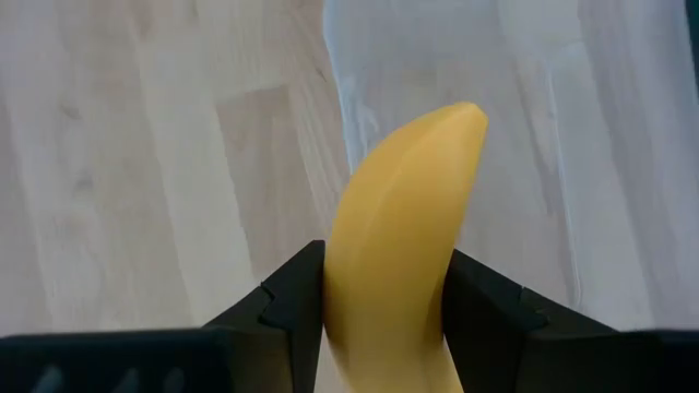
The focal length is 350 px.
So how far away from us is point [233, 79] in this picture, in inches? About 8.7in
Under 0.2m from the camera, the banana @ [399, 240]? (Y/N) Y
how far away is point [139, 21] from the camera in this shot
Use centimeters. About 22.4cm
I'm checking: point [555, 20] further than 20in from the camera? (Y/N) N
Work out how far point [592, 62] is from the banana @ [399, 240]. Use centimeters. About 21.1cm
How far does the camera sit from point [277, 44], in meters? About 0.219m
